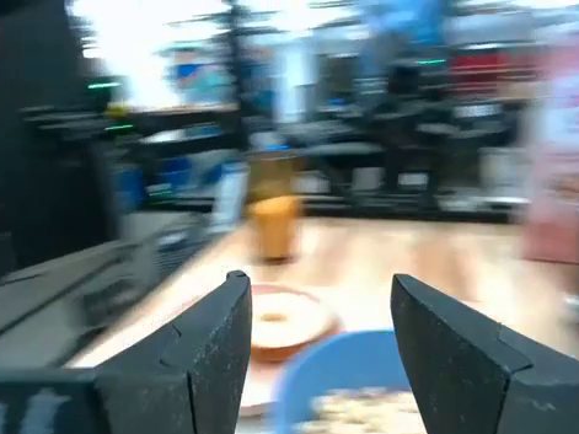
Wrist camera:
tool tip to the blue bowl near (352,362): 22 centimetres
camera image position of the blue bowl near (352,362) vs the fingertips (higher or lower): lower
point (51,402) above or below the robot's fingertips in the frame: below
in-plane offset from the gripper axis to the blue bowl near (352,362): right 4 centimetres / down 15 centimetres
